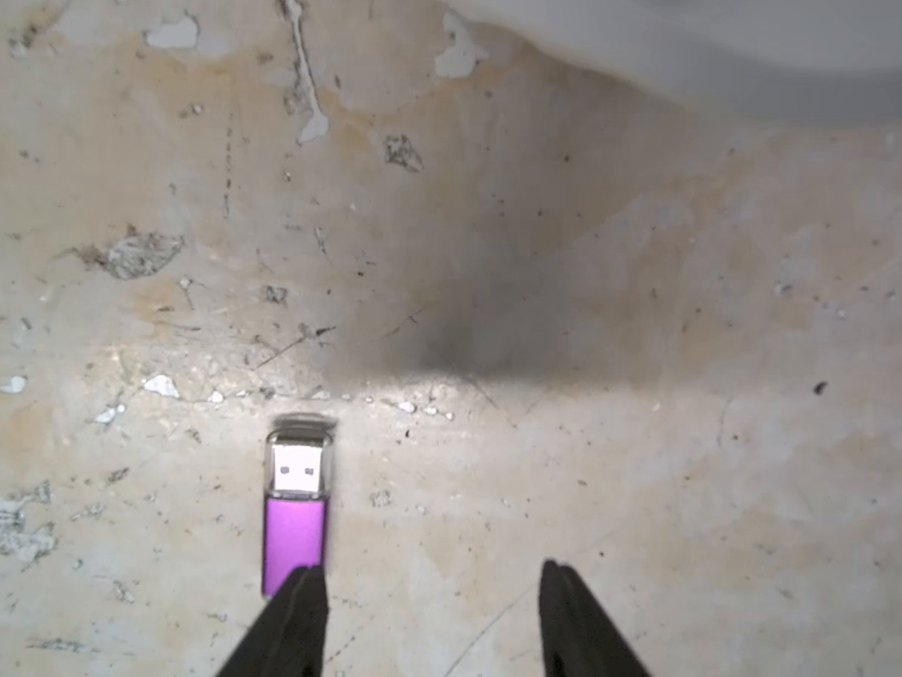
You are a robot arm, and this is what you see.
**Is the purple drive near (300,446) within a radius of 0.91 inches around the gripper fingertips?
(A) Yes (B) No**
(B) No

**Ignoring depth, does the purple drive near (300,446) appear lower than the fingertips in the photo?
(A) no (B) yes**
(A) no

